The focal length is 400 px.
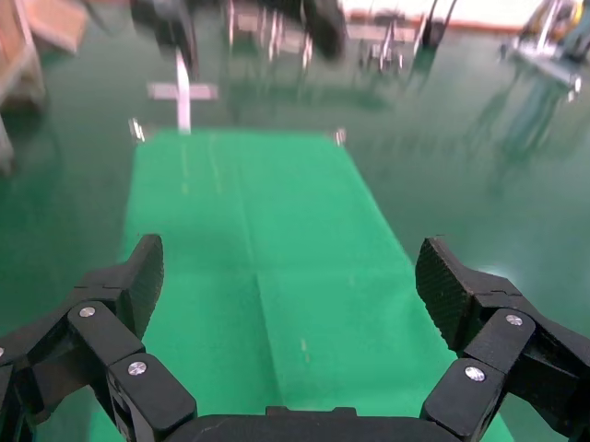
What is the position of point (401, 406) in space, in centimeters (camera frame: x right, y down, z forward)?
(14.7, 25.8, 56.3)

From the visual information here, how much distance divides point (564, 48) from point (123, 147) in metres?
2.756

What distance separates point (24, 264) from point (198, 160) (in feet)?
1.422

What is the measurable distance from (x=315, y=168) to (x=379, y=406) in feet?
1.828

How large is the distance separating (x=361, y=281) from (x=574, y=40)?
2.728 metres

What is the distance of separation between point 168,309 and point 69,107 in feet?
3.359

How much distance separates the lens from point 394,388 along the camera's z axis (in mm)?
581

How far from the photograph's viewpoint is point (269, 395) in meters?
0.550

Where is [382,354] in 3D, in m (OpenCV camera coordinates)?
(0.131, 0.203, 0.619)

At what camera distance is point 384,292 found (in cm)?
70.9

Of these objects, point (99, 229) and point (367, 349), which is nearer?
point (367, 349)

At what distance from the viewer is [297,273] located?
0.719 meters

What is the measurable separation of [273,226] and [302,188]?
14.5 centimetres

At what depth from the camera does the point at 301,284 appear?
2.302ft

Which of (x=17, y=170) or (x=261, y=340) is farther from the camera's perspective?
(x=17, y=170)

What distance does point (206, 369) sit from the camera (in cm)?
56.5

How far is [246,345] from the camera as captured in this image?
23.65 inches

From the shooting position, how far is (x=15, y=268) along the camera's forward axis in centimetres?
78.6

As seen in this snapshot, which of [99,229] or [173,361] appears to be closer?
[173,361]

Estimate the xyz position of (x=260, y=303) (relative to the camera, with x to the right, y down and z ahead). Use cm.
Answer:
(-5.8, 13.7, 66.3)

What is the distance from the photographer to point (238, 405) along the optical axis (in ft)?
1.754
